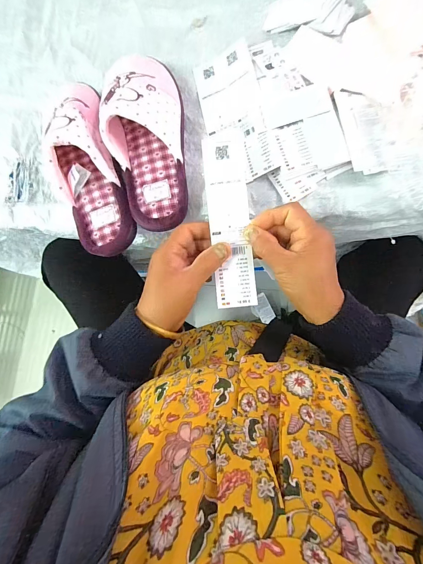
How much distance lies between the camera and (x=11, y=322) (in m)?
1.001

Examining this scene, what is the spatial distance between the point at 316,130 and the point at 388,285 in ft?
1.065

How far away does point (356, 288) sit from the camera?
0.549 metres

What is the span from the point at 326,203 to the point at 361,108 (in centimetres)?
11.8

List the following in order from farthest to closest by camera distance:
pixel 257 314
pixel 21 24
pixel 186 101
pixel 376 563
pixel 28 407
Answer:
1. pixel 257 314
2. pixel 21 24
3. pixel 186 101
4. pixel 28 407
5. pixel 376 563

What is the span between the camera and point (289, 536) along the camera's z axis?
0.136 metres

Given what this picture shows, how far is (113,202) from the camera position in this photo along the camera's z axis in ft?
1.230

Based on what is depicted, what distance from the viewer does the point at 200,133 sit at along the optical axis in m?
0.390

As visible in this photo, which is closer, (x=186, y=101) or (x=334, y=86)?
(x=334, y=86)

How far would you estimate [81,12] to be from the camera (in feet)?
1.438

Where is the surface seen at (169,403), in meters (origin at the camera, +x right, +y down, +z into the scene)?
(-0.034, 0.098, 0.227)

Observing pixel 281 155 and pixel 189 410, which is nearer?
pixel 189 410

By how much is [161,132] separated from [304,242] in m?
0.216

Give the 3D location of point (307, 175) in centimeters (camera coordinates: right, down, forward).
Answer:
(11.9, -13.2, 34.8)

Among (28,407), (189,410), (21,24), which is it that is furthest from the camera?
(21,24)

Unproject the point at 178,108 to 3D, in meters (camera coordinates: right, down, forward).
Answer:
(-0.043, -0.224, 0.363)

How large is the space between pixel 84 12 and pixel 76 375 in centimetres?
53.6

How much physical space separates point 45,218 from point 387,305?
598mm

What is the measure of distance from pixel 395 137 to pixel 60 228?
467 millimetres

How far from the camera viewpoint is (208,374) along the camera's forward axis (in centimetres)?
25.4

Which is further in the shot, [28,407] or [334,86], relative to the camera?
[334,86]

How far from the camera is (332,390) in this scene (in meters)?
0.238

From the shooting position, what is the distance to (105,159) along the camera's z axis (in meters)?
0.374
